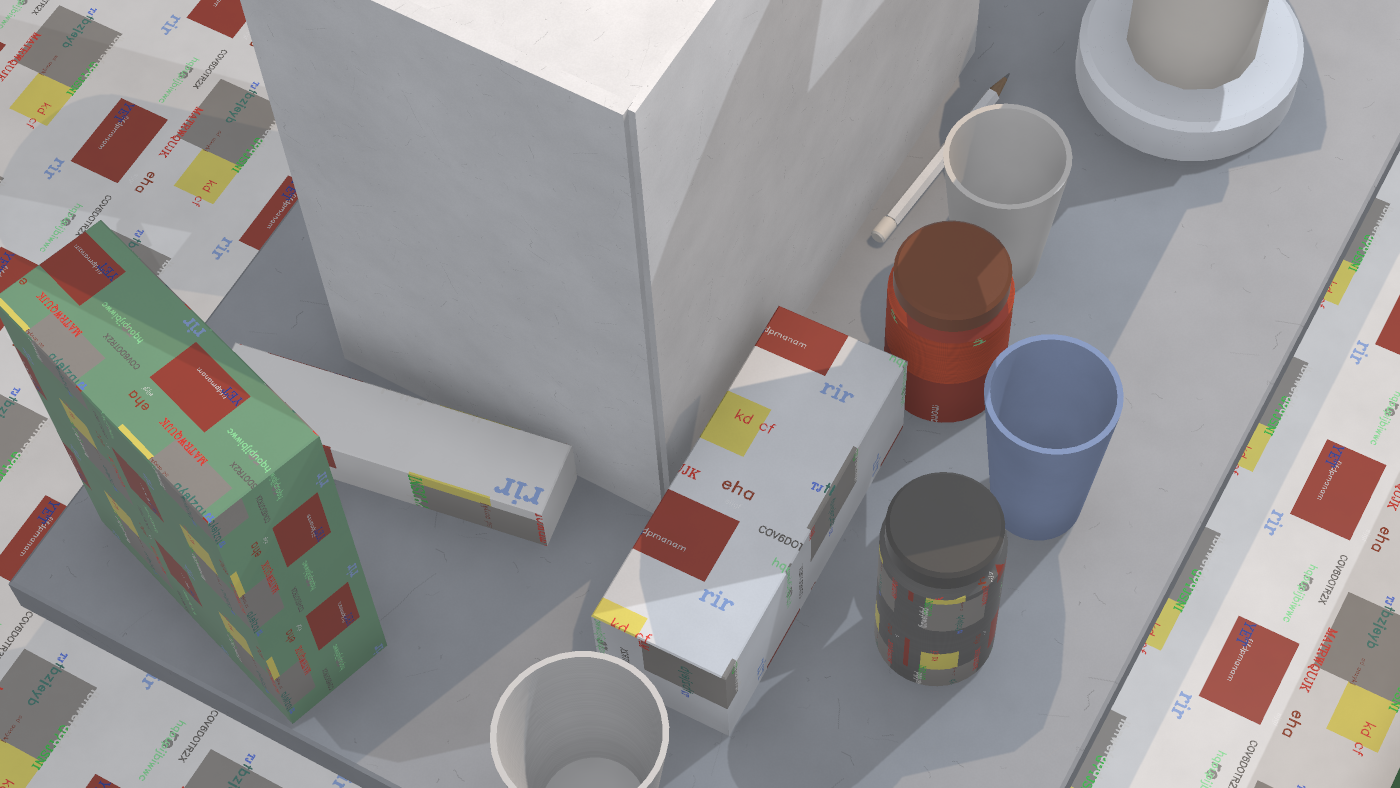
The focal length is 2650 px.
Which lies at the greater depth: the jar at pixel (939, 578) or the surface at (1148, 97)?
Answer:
The surface at (1148, 97).
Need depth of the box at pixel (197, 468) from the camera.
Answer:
1.14 meters.
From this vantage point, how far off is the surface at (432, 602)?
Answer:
1.35 meters.
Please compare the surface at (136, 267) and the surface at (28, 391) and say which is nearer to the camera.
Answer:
The surface at (136, 267).
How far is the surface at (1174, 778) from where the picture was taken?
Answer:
2.06 meters.
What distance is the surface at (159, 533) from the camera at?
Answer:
1.25 meters.
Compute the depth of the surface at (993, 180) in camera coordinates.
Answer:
1.42 meters.
